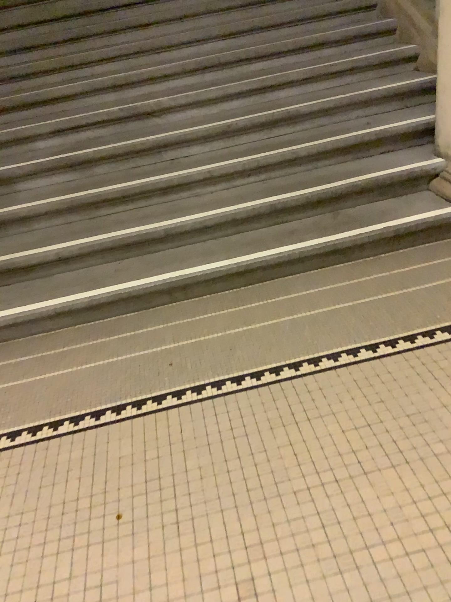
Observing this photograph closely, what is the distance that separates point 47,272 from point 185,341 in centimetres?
94

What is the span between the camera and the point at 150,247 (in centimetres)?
274

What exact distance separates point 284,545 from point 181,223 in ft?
5.97

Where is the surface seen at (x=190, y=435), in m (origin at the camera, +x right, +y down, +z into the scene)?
(-0.12, 0.49, 1.76)

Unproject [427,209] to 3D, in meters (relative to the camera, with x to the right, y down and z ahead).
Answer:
(1.08, -0.45, 2.66)

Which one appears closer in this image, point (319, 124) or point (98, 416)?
point (98, 416)

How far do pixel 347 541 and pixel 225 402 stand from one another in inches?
27.0

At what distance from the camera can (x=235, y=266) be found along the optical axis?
255 cm

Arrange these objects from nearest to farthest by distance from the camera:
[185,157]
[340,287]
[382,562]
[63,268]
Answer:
[382,562] → [340,287] → [63,268] → [185,157]

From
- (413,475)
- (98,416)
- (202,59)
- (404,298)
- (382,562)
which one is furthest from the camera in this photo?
(202,59)

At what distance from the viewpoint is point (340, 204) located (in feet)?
9.19

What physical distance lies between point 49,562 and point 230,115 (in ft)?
8.90

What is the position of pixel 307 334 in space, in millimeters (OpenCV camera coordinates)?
(360, 170, 2160)

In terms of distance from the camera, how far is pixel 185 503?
4.97ft

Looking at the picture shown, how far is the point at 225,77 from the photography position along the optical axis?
3.51 metres

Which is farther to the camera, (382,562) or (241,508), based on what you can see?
(241,508)

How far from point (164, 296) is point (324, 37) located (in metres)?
2.32

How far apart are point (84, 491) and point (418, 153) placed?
2.48 m

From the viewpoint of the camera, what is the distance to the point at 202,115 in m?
3.28

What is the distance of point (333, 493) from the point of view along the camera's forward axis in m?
1.46

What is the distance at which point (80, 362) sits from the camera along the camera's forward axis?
2264 mm

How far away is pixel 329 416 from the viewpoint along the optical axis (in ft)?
5.66

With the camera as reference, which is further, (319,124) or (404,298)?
(319,124)
